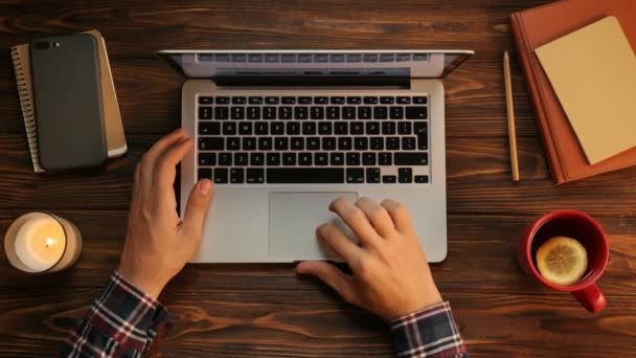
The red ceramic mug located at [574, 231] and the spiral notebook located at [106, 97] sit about 58.8 cm from each other.
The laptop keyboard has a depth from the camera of 93.4 cm.
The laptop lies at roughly 93.4 cm from the camera.
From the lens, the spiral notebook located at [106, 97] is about 96.7 cm away.
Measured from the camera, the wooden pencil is 95.8 cm away.
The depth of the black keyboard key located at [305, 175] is 93.2 cm.
